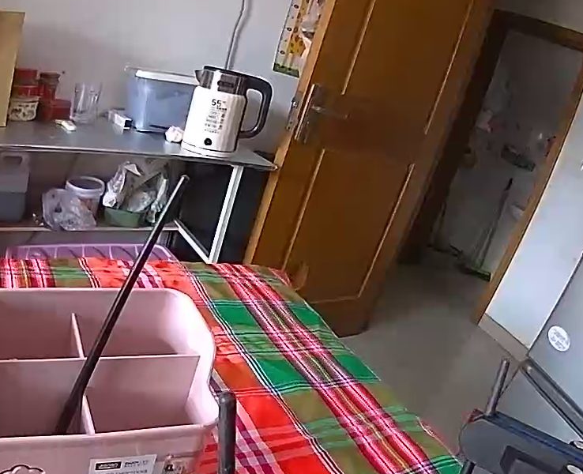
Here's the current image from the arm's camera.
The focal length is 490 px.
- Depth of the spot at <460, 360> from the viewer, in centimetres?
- 239.0 centimetres
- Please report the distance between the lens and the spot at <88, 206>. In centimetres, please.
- 144.4 centimetres
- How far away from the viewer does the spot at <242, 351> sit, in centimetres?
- 51.6 centimetres
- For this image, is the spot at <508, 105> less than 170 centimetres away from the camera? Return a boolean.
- false
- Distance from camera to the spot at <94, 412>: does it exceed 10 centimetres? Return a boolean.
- true
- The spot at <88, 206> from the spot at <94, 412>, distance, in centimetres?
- 131.0 centimetres
